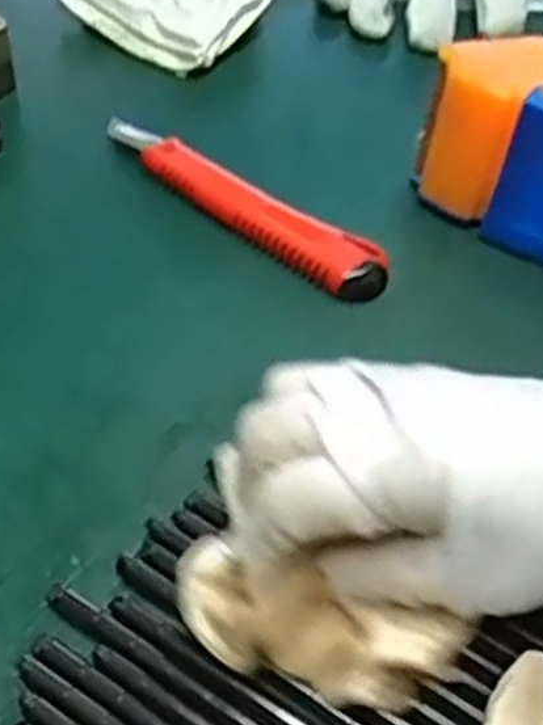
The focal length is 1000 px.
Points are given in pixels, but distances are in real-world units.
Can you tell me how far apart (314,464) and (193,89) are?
265 millimetres

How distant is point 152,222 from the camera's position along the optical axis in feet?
1.358

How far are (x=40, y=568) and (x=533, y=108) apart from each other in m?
0.235

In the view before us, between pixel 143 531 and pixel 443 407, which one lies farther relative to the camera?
pixel 143 531

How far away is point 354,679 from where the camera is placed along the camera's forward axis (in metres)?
0.263

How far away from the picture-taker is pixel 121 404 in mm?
352

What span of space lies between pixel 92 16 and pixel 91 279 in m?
0.164

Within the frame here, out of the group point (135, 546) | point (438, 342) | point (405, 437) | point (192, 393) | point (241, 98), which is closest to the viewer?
point (405, 437)

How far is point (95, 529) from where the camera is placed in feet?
1.044

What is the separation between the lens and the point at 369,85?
1.605 ft

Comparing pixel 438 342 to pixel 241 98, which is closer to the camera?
pixel 438 342

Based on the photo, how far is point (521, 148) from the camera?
1.279ft

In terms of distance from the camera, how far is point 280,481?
0.868ft

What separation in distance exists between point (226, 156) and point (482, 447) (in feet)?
0.775

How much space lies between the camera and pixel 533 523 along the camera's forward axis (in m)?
0.253

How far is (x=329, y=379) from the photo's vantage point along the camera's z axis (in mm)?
289

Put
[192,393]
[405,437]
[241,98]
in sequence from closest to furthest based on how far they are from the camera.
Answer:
[405,437], [192,393], [241,98]

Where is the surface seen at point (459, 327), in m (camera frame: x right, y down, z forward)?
(0.073, -0.012, 0.402)

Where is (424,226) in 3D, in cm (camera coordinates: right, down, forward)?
(6.2, -5.3, 42.5)

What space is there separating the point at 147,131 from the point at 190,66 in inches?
2.02

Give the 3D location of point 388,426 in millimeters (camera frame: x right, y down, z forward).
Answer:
(31, 17, 266)

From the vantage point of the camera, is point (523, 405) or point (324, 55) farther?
point (324, 55)

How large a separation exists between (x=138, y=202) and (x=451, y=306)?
13.3 cm
